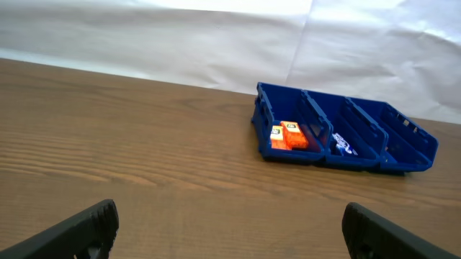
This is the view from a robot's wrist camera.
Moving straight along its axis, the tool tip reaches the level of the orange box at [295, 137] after 11 inches.
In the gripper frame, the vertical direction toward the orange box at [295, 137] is down.
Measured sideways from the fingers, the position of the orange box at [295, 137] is 4 inches to the right.
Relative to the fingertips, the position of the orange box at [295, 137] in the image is higher.
